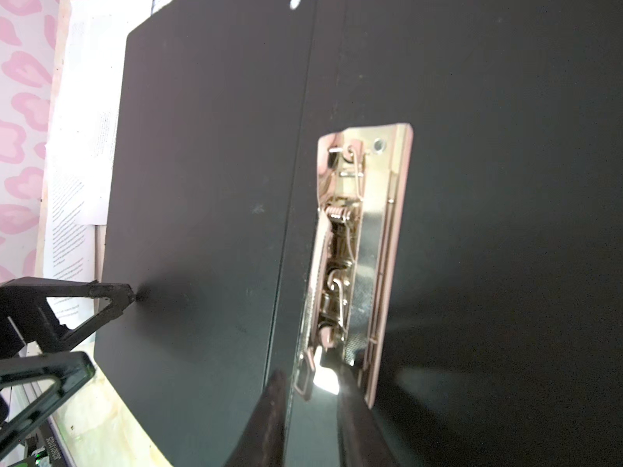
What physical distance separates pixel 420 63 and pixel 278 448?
12.4 cm

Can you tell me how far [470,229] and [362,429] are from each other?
61 millimetres

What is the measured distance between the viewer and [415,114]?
9.0 centimetres

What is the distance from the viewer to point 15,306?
19.0 centimetres

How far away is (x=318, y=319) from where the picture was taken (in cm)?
10.5

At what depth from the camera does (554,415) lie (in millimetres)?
69

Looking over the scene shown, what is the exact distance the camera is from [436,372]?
0.084 m

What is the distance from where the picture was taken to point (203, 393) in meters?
0.155

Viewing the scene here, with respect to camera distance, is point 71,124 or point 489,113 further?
point 71,124

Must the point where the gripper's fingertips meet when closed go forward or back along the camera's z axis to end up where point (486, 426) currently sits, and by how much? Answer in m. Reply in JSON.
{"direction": "back", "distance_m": 0.018}

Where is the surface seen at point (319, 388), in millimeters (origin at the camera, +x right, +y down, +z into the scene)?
(3, 62, 111)

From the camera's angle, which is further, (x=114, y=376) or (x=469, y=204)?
(x=114, y=376)

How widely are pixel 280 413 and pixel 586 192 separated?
0.326 feet

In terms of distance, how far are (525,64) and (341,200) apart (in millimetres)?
66

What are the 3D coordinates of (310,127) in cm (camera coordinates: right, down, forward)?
(0.0, -4.4, 11.7)

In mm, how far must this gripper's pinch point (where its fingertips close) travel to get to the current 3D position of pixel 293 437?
43

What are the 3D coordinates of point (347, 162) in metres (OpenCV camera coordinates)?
(0.014, -0.026, 0.104)

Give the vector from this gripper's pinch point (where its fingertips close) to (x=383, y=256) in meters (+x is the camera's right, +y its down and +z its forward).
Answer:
(0.028, -0.043, 0.000)

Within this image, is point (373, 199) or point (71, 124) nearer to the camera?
point (373, 199)

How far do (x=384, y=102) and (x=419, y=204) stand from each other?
0.038 meters

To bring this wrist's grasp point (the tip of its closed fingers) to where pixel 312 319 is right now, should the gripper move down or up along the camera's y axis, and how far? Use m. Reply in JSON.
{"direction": "up", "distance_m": 0.019}

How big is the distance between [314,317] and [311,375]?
2.3 cm

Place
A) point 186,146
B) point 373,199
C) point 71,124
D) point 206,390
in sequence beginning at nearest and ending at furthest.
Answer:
1. point 373,199
2. point 206,390
3. point 186,146
4. point 71,124

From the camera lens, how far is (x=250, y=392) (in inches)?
5.25

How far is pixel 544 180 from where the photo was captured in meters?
0.071

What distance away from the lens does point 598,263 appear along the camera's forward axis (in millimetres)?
66

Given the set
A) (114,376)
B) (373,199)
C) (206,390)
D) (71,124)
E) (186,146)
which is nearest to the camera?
(373,199)
